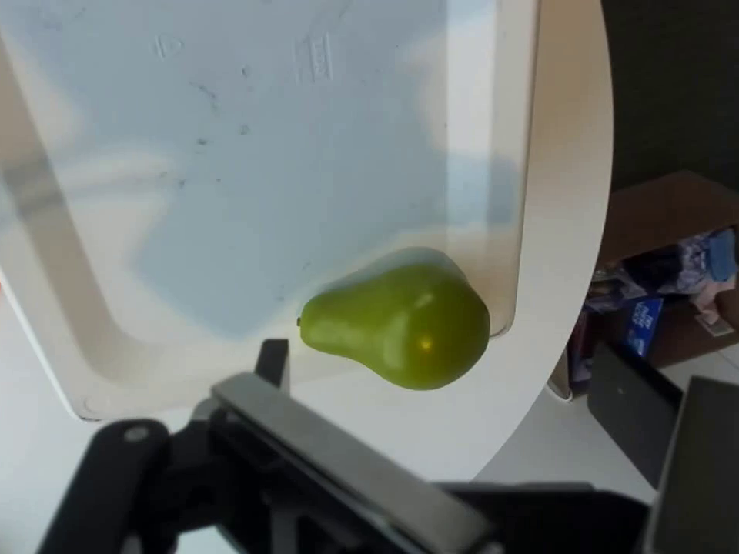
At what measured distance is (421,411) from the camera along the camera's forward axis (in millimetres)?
582

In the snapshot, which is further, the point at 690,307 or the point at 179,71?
the point at 690,307

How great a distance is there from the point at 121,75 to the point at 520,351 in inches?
17.69

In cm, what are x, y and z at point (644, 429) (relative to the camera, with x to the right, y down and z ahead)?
(6.6, 3.7, 14.0)

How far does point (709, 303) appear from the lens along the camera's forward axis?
1468 mm

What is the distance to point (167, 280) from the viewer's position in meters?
0.289

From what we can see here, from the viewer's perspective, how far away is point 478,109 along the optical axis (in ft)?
0.900

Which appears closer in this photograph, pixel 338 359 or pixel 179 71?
pixel 179 71

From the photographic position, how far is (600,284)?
1.277 metres

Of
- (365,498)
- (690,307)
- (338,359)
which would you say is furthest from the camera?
(690,307)

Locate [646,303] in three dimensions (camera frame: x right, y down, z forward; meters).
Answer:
(0.605, 0.058, 1.279)

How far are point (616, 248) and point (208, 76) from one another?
121.6 cm

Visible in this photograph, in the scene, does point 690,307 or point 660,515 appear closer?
point 660,515

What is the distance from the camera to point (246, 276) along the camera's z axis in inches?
11.74

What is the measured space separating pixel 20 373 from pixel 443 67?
0.417 metres

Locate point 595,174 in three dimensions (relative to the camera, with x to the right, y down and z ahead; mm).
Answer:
(185, -84, 476)

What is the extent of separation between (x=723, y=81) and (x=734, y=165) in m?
0.243

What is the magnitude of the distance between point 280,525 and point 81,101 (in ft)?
0.707

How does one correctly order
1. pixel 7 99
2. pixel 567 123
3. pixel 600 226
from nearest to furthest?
pixel 7 99, pixel 567 123, pixel 600 226

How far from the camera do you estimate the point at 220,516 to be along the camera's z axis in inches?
4.32

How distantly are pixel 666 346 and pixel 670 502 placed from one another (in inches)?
62.42

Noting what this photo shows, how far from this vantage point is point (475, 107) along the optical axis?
27.4 centimetres

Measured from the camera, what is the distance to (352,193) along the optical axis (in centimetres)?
28.8
